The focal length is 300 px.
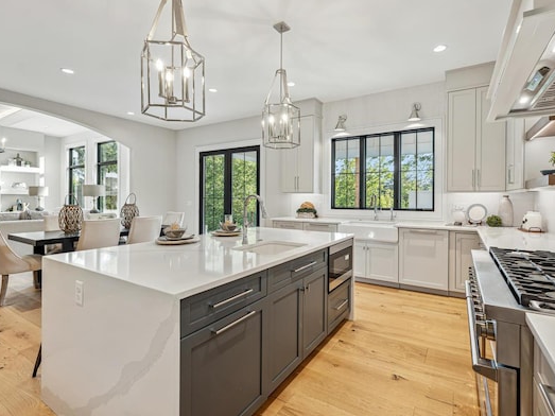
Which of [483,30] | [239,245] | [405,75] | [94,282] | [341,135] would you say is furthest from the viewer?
[341,135]

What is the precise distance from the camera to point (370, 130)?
14.7 ft

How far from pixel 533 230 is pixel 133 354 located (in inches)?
143

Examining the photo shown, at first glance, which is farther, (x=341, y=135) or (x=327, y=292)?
(x=341, y=135)

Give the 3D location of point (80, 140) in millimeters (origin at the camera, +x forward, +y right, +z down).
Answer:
(8742, -5557, -1921)

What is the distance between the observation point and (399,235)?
149 inches

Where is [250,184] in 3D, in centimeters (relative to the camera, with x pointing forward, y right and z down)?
(595, -51, -48)

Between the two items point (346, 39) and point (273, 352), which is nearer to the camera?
point (273, 352)

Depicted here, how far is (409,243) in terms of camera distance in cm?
373

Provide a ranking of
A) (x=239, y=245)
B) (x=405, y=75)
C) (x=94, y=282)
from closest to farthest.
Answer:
1. (x=94, y=282)
2. (x=239, y=245)
3. (x=405, y=75)

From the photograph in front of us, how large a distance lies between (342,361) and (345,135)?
135 inches

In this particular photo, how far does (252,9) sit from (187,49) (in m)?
1.31

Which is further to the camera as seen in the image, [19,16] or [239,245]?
[19,16]

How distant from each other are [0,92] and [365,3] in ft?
16.9

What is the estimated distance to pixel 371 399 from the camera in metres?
1.84

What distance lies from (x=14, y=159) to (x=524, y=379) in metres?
11.4

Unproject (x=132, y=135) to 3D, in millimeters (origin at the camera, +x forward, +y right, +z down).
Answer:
(6254, -2954, -1496)

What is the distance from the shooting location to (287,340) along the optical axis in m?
1.93

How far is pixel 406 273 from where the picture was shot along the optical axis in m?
3.76

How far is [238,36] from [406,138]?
275 centimetres

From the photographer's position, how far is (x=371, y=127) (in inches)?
176

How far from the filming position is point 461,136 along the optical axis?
3.55m

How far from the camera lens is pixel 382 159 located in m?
4.52
